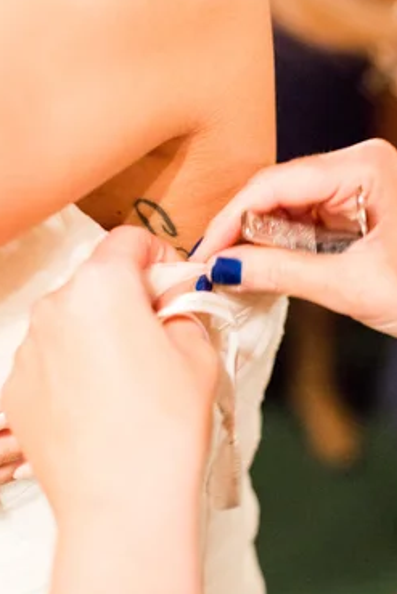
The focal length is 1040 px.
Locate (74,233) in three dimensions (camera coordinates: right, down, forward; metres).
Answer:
(-0.08, -0.04, 0.67)

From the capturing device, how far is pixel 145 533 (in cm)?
50

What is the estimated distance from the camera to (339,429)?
2203mm

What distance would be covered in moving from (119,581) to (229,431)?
191 millimetres

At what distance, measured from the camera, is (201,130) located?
0.66 meters

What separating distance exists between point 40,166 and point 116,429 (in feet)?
0.50

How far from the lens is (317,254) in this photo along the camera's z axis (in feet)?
2.26

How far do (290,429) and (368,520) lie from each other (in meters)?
0.32

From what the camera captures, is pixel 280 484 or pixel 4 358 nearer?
pixel 4 358

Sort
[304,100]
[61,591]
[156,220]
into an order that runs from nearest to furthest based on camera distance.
[61,591] → [156,220] → [304,100]

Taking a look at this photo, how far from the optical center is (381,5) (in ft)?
1.75

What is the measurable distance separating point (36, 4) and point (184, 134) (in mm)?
153

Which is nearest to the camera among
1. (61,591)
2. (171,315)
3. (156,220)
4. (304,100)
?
(61,591)

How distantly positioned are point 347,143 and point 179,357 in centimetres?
147

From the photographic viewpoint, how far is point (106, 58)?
22.3 inches

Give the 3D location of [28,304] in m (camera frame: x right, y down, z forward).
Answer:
(-0.11, 0.00, 0.67)

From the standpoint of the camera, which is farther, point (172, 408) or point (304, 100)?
point (304, 100)

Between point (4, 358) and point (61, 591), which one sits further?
point (4, 358)

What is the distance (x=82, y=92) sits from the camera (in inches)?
22.4

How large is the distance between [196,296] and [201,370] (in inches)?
2.6

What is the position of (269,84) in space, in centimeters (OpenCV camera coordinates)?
(5, -14, 70)

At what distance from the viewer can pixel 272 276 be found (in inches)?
26.1

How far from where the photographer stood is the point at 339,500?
6.72 ft
